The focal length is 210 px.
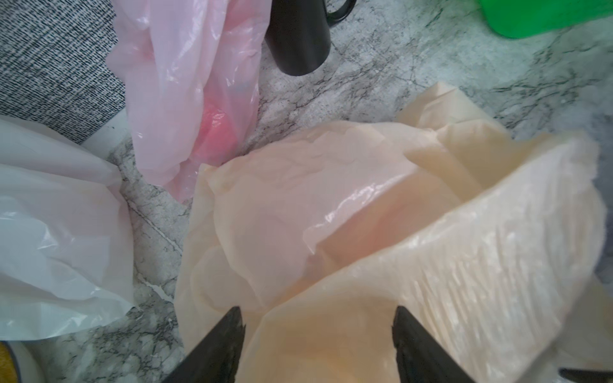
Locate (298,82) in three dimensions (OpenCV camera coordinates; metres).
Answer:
(-0.019, -0.136, 0.275)

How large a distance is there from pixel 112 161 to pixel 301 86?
0.954 feet

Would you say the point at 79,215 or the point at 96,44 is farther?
the point at 96,44

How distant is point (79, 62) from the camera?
302 millimetres

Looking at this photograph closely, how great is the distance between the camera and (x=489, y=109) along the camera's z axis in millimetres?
225

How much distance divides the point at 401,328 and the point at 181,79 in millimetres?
177

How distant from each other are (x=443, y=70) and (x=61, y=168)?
43.2 centimetres

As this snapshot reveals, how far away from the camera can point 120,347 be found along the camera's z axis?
9.88 inches

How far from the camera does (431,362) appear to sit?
0.064 metres

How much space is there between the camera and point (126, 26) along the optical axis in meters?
0.149

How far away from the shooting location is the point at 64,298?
195 mm

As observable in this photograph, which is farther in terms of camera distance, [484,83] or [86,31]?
[86,31]

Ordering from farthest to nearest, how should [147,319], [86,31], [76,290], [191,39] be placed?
[86,31] → [147,319] → [76,290] → [191,39]

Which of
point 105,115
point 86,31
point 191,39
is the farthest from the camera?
point 105,115

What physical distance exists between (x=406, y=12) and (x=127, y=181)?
422 millimetres

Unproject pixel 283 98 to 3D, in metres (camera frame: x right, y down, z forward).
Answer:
(-0.038, -0.117, 0.275)

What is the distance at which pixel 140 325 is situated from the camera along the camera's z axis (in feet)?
0.825

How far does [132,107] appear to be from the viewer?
15.7cm

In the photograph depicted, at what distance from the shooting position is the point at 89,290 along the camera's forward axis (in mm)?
198

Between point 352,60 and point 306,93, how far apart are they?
2.72 inches

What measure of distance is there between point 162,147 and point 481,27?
1.158 ft

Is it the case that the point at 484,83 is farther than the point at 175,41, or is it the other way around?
the point at 484,83

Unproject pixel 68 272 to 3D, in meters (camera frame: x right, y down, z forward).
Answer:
(-0.220, 0.064, 0.192)
